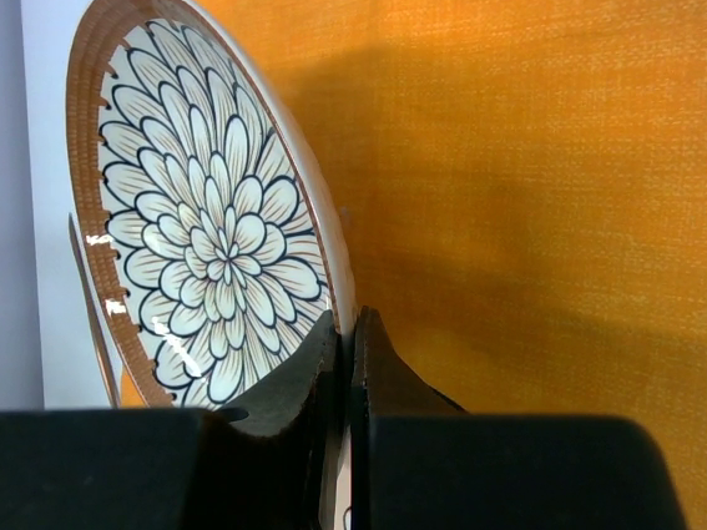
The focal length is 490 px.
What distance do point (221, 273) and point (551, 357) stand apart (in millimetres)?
144

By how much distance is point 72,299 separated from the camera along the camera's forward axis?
537 millimetres

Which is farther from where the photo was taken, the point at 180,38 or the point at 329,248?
the point at 180,38

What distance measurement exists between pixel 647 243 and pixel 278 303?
5.21 inches

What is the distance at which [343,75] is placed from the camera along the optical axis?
0.758ft

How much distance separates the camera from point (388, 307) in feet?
0.74

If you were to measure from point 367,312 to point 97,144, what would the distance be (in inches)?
6.82

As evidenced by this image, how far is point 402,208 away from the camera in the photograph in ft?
0.71

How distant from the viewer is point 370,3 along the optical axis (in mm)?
215

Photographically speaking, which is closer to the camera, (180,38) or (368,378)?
(368,378)

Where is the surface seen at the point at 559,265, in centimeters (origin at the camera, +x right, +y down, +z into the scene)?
(7.2, 0.0, 17.0)

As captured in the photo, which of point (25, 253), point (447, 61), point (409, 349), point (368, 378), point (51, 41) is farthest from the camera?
point (25, 253)

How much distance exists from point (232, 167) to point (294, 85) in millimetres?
79

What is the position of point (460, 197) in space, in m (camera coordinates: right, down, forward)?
(0.043, -0.027, 0.195)

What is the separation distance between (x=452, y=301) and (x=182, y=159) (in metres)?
0.13

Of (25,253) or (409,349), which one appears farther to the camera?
(25,253)

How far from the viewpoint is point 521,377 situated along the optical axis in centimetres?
18.5

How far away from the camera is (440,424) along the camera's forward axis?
0.03 m

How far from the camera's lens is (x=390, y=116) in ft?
0.70

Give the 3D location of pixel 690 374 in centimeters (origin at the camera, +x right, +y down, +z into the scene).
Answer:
(10.3, 3.4, 14.6)

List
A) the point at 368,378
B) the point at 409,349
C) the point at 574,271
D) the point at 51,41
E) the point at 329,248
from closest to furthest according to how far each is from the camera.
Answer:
the point at 368,378 < the point at 329,248 < the point at 574,271 < the point at 409,349 < the point at 51,41

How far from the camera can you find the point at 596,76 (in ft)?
0.51

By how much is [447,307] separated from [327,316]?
3.23 inches
